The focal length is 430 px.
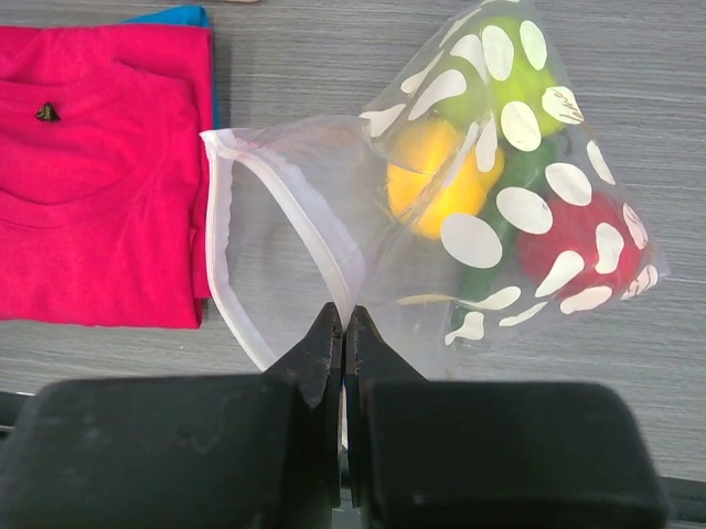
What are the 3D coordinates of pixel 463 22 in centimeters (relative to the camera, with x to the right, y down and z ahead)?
(8.1, -17.9, 31.8)

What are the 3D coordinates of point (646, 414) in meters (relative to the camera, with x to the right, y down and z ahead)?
(0.226, 0.117, 0.330)

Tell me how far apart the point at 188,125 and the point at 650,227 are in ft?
1.142

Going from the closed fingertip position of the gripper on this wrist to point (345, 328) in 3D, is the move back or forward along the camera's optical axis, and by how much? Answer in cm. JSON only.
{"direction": "back", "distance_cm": 3.2}

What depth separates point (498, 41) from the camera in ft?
1.014

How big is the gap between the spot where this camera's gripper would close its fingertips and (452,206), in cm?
16.7

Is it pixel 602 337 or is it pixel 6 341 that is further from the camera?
pixel 6 341

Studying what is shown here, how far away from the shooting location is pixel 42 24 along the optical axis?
0.346 metres

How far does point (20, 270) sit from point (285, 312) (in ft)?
0.653

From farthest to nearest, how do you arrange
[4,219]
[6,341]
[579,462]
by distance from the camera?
1. [6,341]
2. [4,219]
3. [579,462]

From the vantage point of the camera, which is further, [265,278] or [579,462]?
[265,278]

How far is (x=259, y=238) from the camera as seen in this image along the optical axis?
13.54 inches

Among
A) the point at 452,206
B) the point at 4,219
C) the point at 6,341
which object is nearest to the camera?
the point at 452,206

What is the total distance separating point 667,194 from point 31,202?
474mm

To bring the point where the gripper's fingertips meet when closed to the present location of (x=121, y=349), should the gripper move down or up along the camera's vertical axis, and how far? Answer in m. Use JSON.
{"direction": "down", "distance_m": 0.054}

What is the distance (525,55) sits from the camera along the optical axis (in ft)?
1.017

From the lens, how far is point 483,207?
0.288 meters

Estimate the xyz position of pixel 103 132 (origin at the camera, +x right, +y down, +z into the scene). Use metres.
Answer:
(-0.186, -0.097, 0.316)

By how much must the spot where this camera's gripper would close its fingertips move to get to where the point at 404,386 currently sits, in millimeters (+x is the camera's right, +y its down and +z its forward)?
(7, -8, -114)

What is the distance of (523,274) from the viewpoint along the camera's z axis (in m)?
0.289

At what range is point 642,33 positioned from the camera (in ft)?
1.034

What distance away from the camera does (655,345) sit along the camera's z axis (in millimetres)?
327

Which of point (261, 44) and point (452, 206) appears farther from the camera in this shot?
point (261, 44)

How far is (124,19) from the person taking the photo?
13.41 inches

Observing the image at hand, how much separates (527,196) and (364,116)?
0.135 meters

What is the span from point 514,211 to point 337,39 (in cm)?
18.9

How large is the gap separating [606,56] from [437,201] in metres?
0.174
